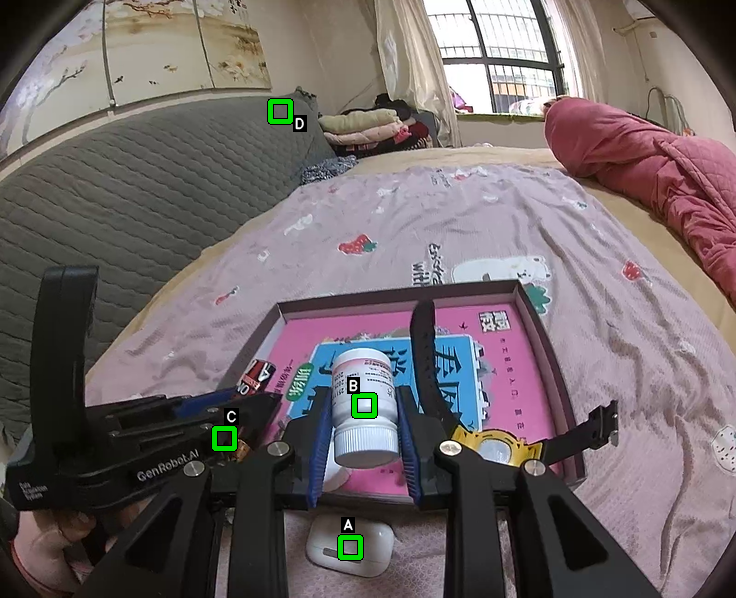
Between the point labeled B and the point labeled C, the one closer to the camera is the point labeled B.
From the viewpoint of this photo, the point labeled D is 1141 mm away.
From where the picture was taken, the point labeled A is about 142 mm away.
